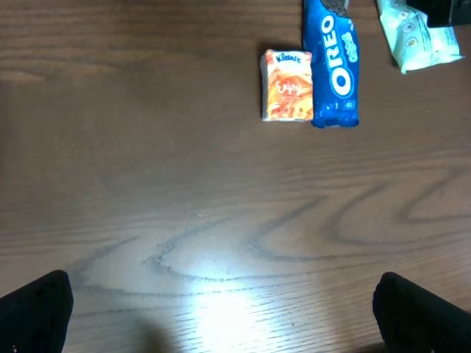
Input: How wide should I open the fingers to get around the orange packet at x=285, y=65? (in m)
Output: 0.054 m
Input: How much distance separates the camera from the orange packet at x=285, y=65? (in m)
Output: 0.337 m
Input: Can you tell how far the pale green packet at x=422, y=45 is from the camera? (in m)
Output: 0.369 m
